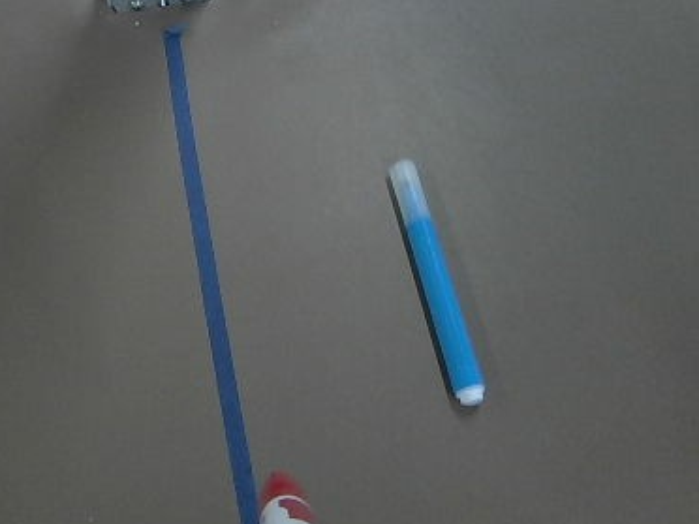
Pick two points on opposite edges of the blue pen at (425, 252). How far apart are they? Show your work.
Real size ≈ 14.7 cm
Edges: (397, 161), (474, 405)
Apparent size = √((474 − 397)² + (405 − 161)²) = 256 px
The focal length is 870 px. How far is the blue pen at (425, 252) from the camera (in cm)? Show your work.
Distance = focal length × real size ÷ apparent size = 870 × 14.7 ÷ 256 = 50.0 cm
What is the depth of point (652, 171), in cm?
53.5
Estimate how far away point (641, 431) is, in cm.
44.9
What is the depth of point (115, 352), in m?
0.455
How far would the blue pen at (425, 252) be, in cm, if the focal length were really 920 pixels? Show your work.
Distance = focal length × real size ÷ apparent size = 920 × 14.7 ÷ 256 = 52.8 cm
